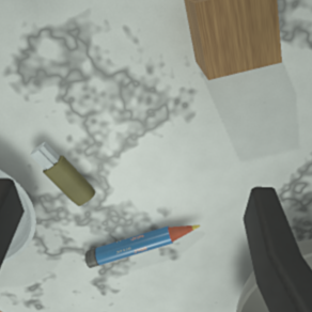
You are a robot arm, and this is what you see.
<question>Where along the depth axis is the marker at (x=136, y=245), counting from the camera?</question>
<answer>27.3 centimetres</answer>
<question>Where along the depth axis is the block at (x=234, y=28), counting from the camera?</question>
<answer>16.5 centimetres</answer>
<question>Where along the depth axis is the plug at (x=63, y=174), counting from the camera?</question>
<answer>23.6 centimetres</answer>
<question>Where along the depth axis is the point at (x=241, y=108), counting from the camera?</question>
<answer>23.2 centimetres</answer>
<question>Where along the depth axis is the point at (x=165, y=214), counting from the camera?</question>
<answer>27.5 centimetres</answer>
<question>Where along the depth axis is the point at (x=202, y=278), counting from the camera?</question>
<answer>31.3 centimetres</answer>
